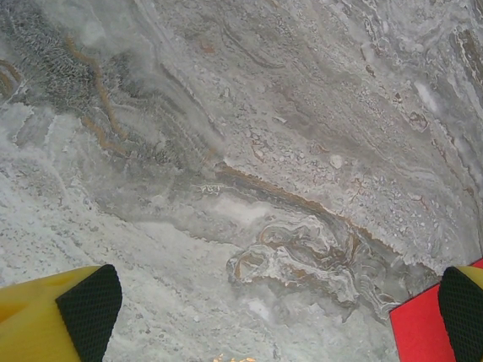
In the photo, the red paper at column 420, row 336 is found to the right of the gripper.
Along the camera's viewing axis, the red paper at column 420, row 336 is 26.5 centimetres out.
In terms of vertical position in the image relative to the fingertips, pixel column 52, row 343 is further down.
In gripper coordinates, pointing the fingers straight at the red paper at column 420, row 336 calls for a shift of 11.6 centimetres to the right and 17.2 centimetres down.
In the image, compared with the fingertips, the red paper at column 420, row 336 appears lower.
